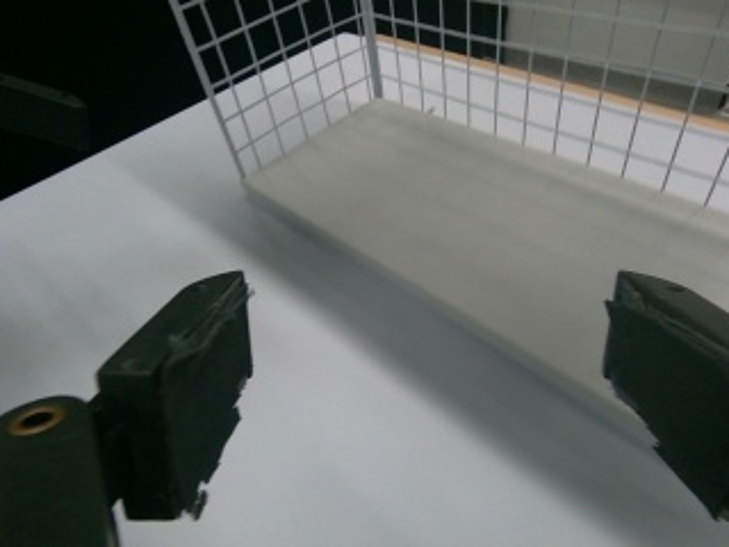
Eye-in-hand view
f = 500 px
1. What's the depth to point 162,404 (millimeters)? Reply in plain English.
Along the camera's viewing axis, point 162,404 is 62 millimeters out.
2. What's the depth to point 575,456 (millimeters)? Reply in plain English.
Along the camera's viewing axis, point 575,456 is 219 millimeters out.
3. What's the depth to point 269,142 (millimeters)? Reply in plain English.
Along the camera's viewing axis, point 269,142 is 449 millimeters out.
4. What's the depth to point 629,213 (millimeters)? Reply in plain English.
Along the camera's viewing axis, point 629,213 is 294 millimeters out.
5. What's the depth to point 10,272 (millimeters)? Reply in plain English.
Along the camera's viewing axis, point 10,272 is 381 millimeters out.
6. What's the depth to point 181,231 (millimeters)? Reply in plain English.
Along the camera's viewing axis, point 181,231 is 385 millimeters out.
